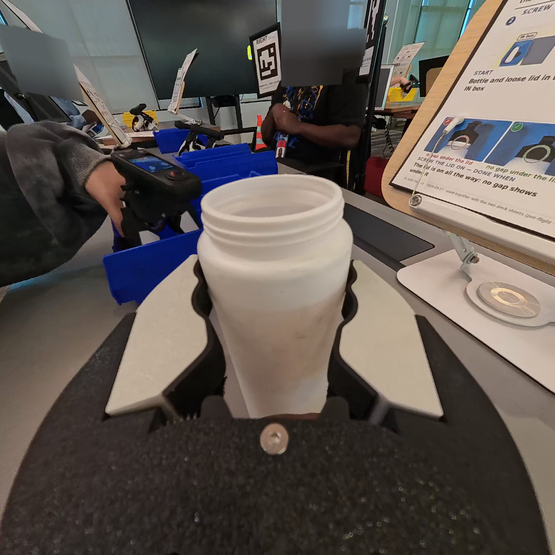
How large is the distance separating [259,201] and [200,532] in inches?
4.53

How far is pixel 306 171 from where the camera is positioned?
108.6cm

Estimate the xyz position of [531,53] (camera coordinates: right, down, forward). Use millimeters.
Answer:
(223, -197, 205)

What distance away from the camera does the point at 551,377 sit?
224mm

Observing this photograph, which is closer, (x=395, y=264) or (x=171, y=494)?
(x=171, y=494)

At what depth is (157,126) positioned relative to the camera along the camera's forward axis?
185.8 cm

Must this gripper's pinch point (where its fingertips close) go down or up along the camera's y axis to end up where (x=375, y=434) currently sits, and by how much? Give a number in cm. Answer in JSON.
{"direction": "down", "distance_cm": 4.4}

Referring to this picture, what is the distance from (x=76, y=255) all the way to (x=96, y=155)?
0.873 feet

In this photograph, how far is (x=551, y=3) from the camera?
19.9 centimetres

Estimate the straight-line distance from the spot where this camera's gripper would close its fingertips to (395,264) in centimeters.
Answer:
30.9

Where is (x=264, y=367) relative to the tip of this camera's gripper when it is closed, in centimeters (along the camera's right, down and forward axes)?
(-0.6, 5.7, -2.3)

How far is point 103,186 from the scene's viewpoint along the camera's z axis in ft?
0.98

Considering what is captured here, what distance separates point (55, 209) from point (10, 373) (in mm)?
203

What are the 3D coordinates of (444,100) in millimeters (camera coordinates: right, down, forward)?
(185, -196, 257)

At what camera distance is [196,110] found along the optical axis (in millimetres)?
4246

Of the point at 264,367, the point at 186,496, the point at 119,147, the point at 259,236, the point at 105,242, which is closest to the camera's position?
the point at 186,496

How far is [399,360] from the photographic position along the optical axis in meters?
0.07

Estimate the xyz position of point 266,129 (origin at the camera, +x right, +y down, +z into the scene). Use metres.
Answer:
(-0.055, -0.778, 1.223)

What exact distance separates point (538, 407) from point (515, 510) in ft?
0.86

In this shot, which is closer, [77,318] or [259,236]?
[259,236]

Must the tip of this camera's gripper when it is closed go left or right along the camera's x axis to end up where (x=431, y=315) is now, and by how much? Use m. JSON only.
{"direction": "right", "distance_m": 0.196}

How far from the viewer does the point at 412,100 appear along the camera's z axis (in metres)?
2.63

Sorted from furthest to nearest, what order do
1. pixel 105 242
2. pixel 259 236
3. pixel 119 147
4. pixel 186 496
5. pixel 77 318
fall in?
pixel 119 147
pixel 105 242
pixel 77 318
pixel 259 236
pixel 186 496

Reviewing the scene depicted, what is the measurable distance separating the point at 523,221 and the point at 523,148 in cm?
6.6

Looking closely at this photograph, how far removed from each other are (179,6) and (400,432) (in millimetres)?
4131

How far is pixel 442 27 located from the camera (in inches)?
186.67

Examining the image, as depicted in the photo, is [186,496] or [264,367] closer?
[186,496]
